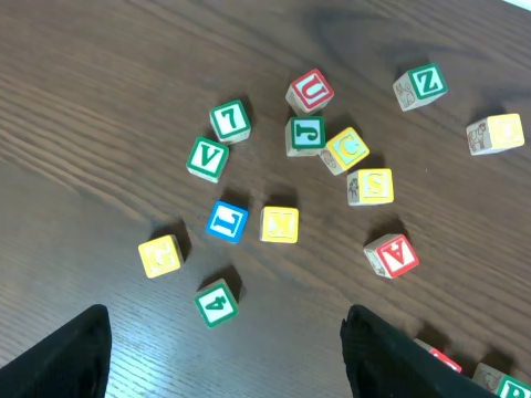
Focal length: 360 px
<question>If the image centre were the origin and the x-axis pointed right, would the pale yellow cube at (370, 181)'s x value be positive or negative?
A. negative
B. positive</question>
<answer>B</answer>
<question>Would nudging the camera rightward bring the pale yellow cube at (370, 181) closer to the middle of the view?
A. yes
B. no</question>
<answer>A</answer>
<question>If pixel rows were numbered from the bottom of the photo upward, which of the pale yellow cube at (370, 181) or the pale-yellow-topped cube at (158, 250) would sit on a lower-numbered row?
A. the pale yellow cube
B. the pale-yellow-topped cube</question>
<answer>B</answer>
